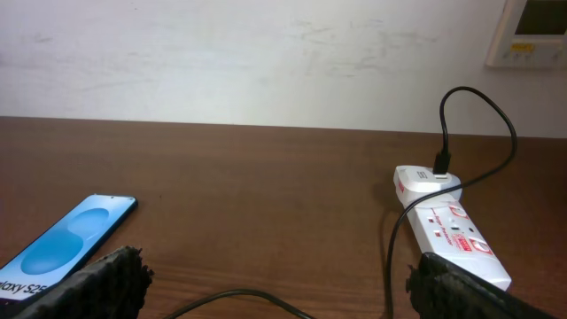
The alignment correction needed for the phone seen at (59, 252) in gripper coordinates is 24.0 cm left and 14.8 cm down.
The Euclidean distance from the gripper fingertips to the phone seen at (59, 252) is 32.6 cm.
